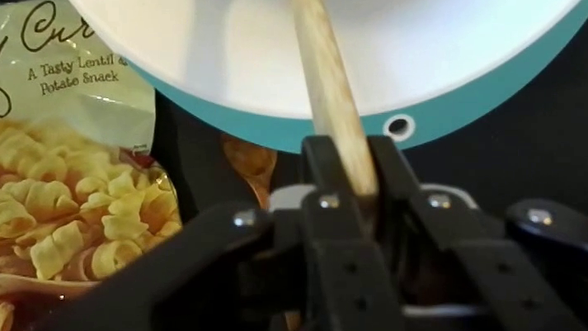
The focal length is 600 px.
Q: Which lies at a shorter distance from the camera: the snack bag at (19, 155) or the spot at (427, 251)?
A. the spot at (427, 251)
B. the snack bag at (19, 155)
A: A
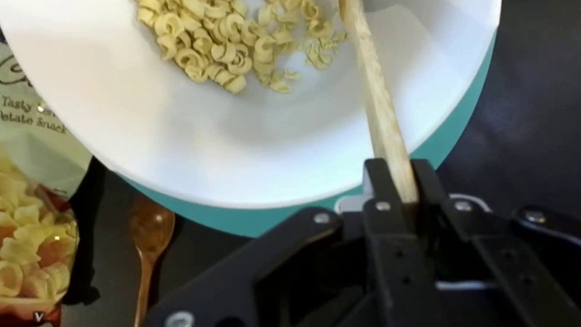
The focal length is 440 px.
Q: Which lies at a shorter distance from the camera: the spot at (259, 83) or the brown wooden spoon at (150, 233)?
A. the spot at (259, 83)
B. the brown wooden spoon at (150, 233)
A: A
